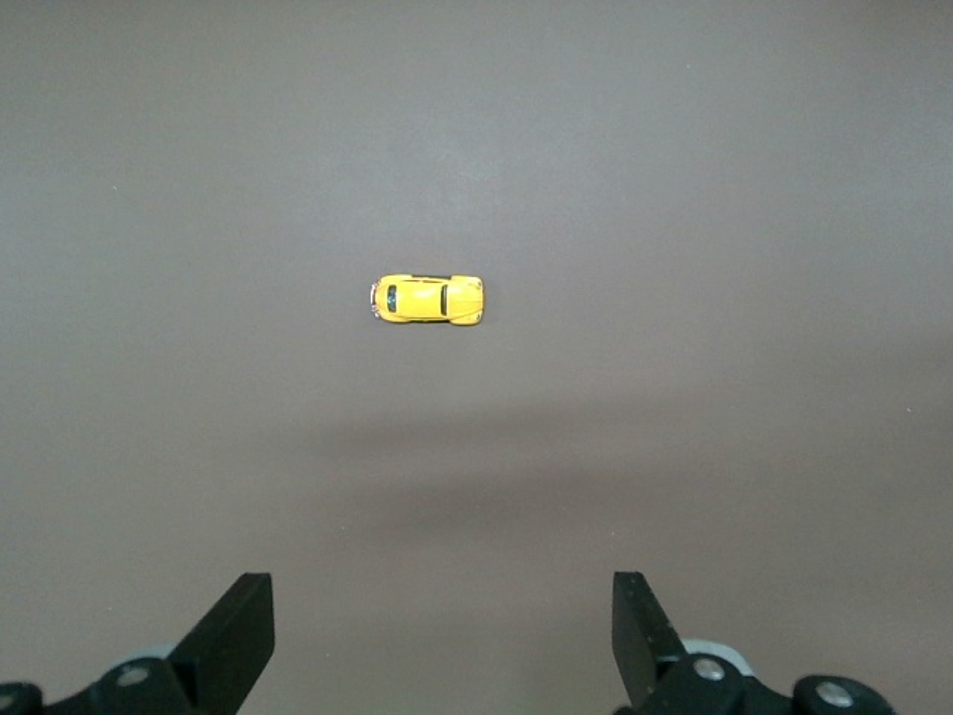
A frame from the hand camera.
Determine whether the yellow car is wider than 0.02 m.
yes
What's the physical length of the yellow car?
0.109 m
